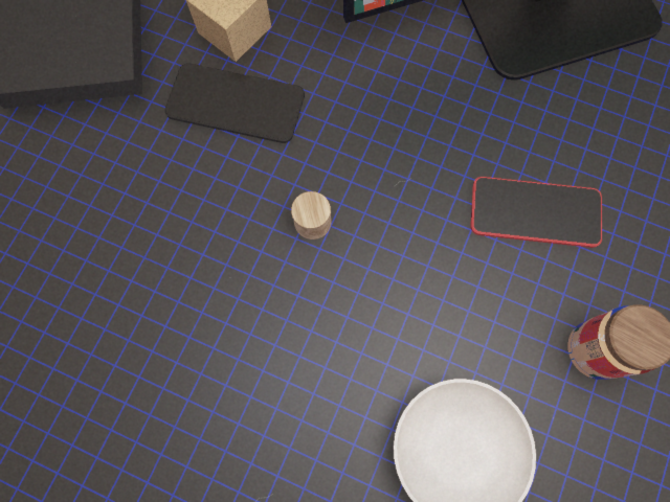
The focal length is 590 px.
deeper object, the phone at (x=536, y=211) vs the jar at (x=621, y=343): the phone
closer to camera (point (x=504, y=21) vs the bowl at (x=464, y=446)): the bowl at (x=464, y=446)
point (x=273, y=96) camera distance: 69.9 centimetres
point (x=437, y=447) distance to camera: 58.9 centimetres
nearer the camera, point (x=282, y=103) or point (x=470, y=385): point (x=470, y=385)
